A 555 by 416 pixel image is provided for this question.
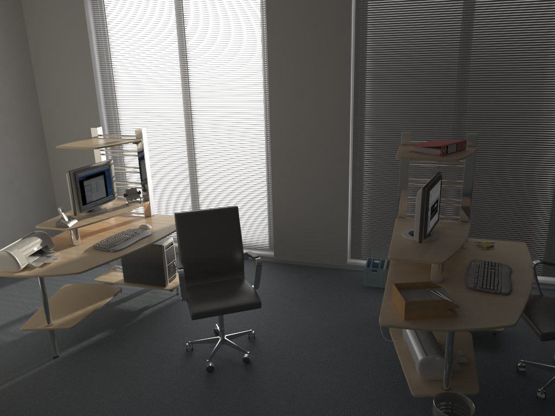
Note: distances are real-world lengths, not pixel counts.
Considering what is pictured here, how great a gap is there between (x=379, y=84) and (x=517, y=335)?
8.03 feet

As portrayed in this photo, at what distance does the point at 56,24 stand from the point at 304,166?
3.12m

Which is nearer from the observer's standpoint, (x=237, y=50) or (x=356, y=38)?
(x=356, y=38)

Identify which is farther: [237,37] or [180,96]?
[180,96]

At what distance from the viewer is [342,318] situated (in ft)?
13.4

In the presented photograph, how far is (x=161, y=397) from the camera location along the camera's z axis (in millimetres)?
3196

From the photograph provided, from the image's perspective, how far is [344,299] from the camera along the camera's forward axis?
4405 millimetres

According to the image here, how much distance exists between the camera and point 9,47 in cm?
513

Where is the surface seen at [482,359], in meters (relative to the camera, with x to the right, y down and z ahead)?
(1.49, 1.10, 3.49)

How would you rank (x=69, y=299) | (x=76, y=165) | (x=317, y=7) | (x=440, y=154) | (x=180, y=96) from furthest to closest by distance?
(x=76, y=165) → (x=180, y=96) → (x=317, y=7) → (x=69, y=299) → (x=440, y=154)

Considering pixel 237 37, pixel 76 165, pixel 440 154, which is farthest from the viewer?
pixel 76 165

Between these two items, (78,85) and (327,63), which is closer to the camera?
(327,63)

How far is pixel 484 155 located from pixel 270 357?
104 inches

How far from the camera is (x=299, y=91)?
4.65 meters

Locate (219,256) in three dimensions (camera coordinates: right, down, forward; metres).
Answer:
(-0.44, 0.37, 3.65)

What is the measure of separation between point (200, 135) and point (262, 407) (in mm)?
3010

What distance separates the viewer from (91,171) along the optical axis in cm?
407

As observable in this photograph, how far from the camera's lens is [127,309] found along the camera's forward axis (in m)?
4.35

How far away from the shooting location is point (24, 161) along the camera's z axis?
5.41 m

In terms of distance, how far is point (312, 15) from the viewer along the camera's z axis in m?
4.40

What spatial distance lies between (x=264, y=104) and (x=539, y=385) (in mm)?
3343

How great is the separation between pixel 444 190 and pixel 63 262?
3385 millimetres

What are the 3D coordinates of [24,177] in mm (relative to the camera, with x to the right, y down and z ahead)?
(-2861, -346, 5427)
